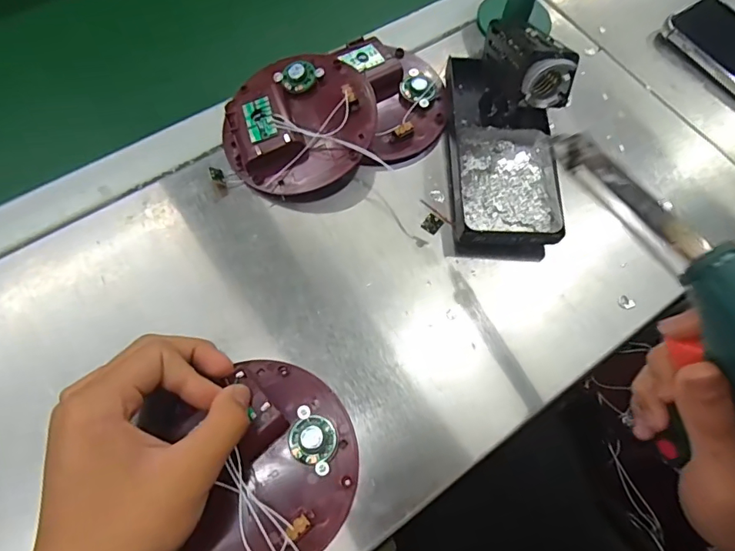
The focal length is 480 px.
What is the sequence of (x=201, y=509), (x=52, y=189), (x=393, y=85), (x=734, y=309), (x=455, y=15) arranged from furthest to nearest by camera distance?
(x=455, y=15) → (x=393, y=85) → (x=52, y=189) → (x=201, y=509) → (x=734, y=309)

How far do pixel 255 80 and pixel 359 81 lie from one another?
8.6 centimetres

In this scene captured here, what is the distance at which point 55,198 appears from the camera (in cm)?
35.2

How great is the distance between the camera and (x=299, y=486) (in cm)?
28.5

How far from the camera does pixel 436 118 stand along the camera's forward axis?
0.40 metres

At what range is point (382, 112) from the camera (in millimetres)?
404

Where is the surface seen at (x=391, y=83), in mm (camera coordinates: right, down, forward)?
(20, -162, 405)

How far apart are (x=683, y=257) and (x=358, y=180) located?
25.1 centimetres

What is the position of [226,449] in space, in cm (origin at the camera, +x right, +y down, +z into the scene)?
(-7.4, 9.1, 25.3)

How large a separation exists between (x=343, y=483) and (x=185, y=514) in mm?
94

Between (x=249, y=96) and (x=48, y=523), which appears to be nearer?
(x=48, y=523)

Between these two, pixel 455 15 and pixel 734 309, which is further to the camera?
pixel 455 15

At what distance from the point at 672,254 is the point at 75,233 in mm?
375

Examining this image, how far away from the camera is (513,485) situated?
1.745ft

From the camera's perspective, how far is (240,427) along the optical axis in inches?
10.32

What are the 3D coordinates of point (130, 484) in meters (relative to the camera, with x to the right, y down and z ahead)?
(-0.108, 0.095, 0.219)

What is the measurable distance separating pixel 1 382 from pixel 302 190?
233 mm

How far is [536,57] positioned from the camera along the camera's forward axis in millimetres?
283

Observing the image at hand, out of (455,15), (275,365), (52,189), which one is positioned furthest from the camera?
(455,15)

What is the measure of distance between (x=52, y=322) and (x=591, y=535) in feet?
1.76

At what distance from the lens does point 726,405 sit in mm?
211

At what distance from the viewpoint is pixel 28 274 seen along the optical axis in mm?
333

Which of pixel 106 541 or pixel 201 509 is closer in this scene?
pixel 106 541
